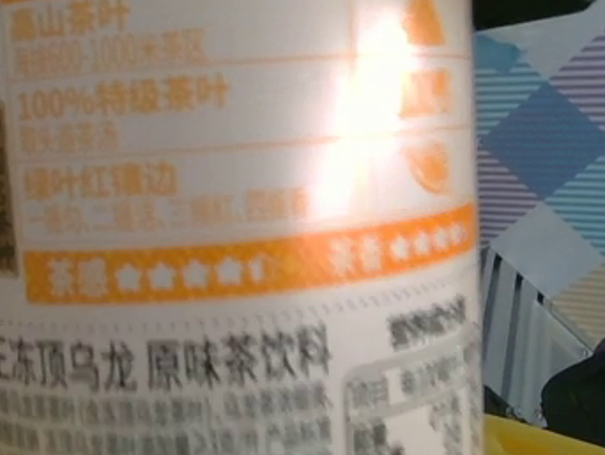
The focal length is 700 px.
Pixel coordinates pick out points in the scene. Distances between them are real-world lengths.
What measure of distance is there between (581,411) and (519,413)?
18.3cm

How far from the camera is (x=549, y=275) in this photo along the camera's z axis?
0.756 metres

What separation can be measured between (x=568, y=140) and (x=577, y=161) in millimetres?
24

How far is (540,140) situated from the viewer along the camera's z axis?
69.2cm

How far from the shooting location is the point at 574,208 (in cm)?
71.5

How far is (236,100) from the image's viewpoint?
0.172 ft

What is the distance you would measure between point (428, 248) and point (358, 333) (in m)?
0.010

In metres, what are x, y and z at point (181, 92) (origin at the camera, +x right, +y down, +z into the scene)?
(-0.009, -0.010, 0.052)

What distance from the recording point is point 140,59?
51mm

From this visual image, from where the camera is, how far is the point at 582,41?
0.637m

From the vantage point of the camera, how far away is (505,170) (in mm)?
716

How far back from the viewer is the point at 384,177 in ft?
0.192

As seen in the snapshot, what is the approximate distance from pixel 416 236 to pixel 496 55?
649 mm

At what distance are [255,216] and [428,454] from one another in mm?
27

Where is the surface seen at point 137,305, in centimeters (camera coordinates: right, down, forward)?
(-1.3, 0.6, 5.3)

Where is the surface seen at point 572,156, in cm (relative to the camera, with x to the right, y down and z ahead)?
(25.6, -6.9, 69.0)

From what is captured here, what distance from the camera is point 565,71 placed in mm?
656

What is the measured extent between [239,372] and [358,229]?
1.5cm
